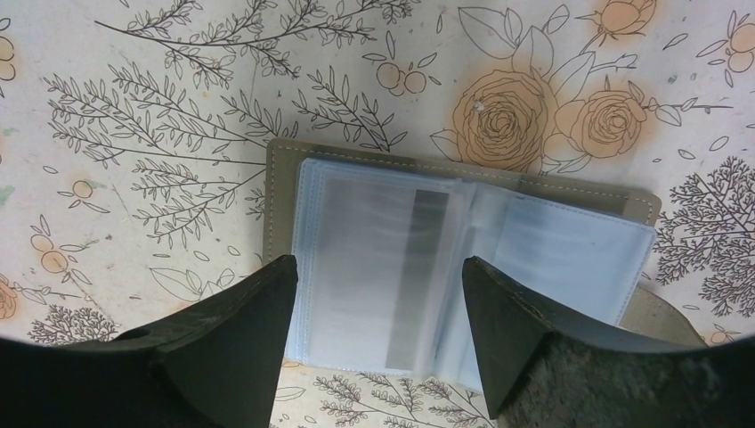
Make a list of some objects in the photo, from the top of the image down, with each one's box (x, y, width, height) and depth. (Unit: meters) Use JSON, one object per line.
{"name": "olive green case", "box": [264, 139, 440, 207], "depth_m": 0.173}
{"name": "light blue plastic wallet", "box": [286, 159, 368, 232], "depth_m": 0.157}

